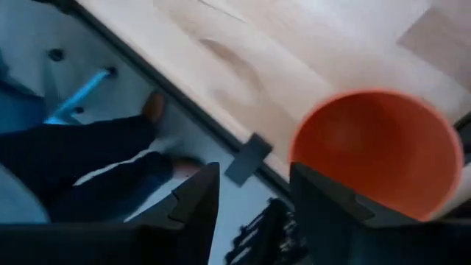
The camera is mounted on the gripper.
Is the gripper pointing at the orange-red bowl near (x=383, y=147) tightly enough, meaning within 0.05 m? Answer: no
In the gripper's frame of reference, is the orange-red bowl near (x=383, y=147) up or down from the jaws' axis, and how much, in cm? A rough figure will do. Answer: down 3 cm
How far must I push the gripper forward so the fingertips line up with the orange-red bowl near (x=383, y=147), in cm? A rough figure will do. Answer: about 9 cm
